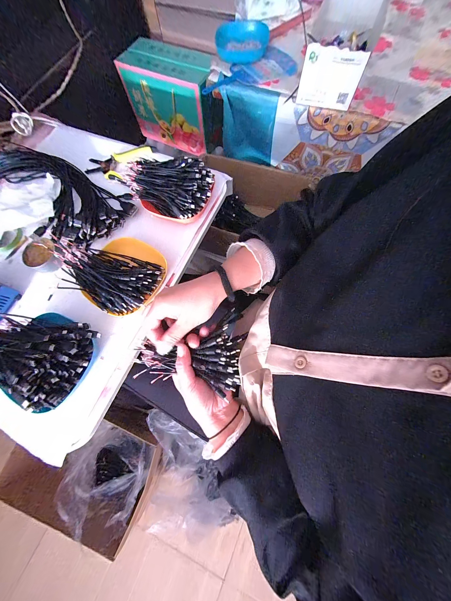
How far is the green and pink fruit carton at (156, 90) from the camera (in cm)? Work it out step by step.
Edges: (163, 42), (163, 144)
Physical size ≈ 38.8 cm
Apparent size = 144 − 42 = 102 px
Focal length ≈ 210 px
Depth = focal length × physical size / apparent size = 210 × 38.8 / 102 = 79.9 cm
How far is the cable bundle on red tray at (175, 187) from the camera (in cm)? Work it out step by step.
Edges: (126, 183), (214, 183)
Physical size ≈ 17.4 cm
Apparent size = 214 − 126 = 88 px
Depth = focal length × physical size / apparent size = 210 × 17.4 / 88 = 41.5 cm
